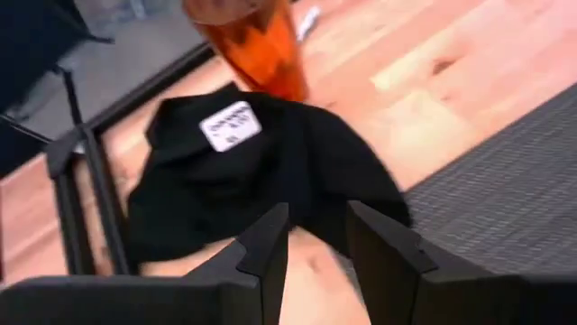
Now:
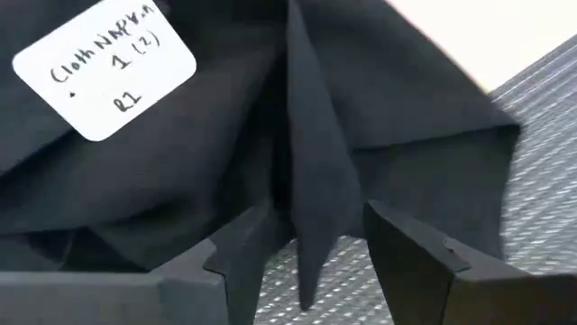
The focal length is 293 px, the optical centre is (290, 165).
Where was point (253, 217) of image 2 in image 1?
on the gripper
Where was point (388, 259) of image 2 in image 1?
on the gripper
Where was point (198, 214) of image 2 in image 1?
[319, 194]
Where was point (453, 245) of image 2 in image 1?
on the gripper
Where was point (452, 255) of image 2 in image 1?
on the gripper
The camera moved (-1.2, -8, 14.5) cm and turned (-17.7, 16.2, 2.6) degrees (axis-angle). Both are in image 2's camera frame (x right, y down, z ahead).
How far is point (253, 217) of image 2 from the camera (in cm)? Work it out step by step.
Same point in image 1: it moves with the camera, so can't triangulate
Depth by eye ~ 8.8 cm
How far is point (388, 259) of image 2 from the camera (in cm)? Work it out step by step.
Same point in image 1: it moves with the camera, so can't triangulate
Depth by eye ~ 8.5 cm
